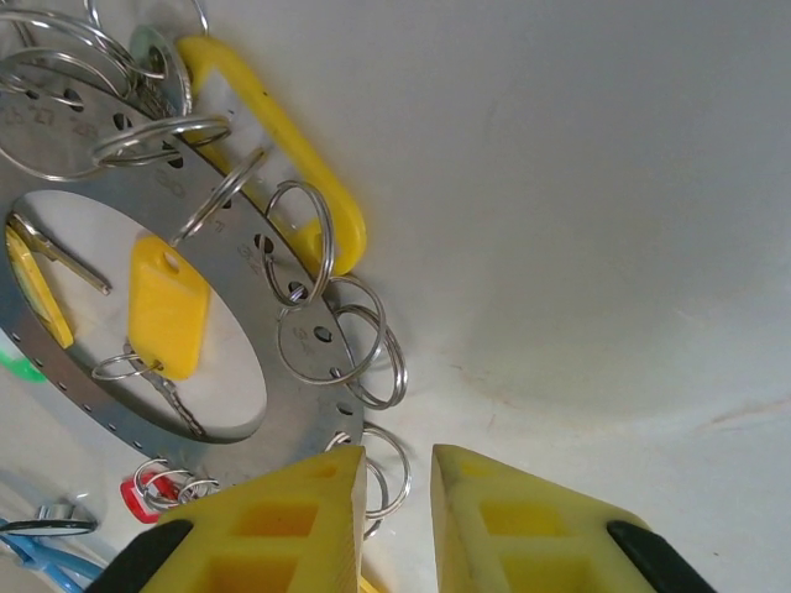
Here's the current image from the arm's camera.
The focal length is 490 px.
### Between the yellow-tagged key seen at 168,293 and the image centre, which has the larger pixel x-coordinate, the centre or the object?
the centre

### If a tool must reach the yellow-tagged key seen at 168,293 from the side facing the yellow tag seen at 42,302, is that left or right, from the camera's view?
left

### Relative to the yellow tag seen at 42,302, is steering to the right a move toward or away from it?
away from

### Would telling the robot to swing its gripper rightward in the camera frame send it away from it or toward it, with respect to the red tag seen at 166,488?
away from it

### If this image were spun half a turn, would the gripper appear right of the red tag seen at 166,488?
no

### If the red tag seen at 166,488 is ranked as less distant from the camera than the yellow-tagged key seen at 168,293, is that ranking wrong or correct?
wrong

